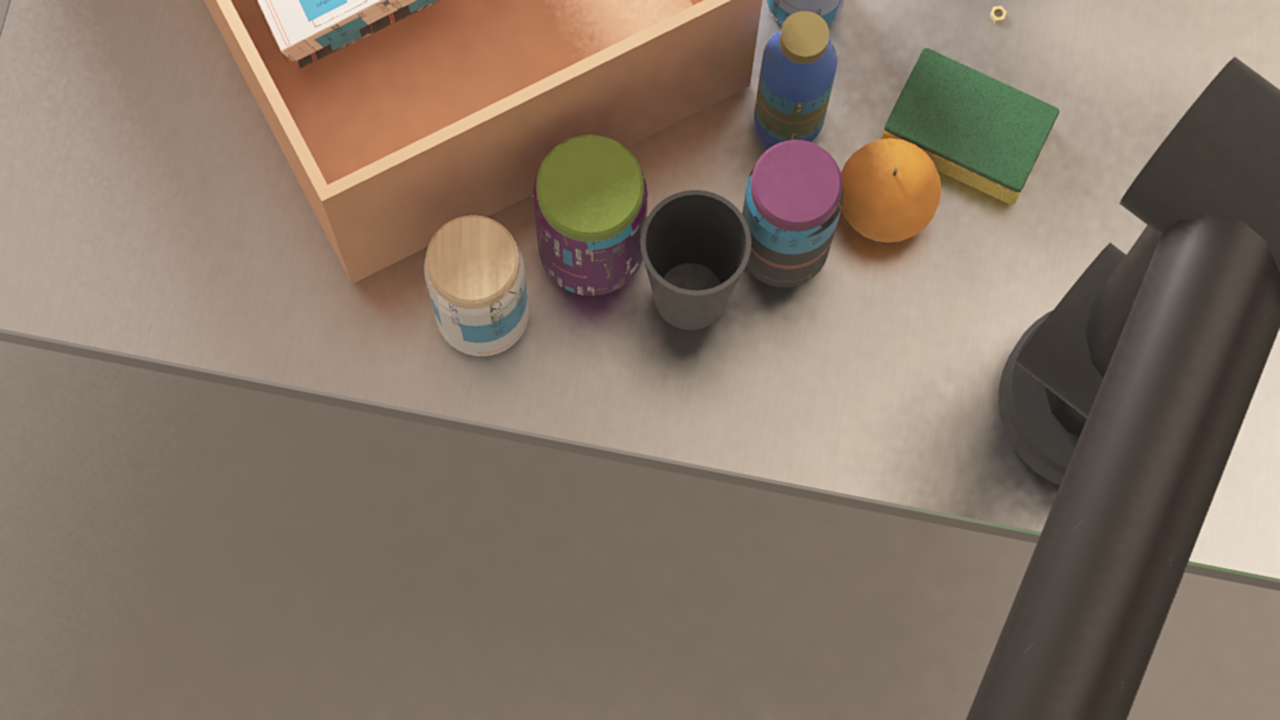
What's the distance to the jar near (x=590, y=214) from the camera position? approximately 1.48 metres
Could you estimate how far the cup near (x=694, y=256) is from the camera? approximately 1.59 metres
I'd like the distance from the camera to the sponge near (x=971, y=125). approximately 1.60 metres
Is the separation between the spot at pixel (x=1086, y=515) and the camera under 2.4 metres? yes
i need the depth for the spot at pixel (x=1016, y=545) approximately 2.39 metres
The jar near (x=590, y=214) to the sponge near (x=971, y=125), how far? approximately 0.28 metres
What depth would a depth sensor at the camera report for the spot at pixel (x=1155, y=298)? approximately 1.19 metres
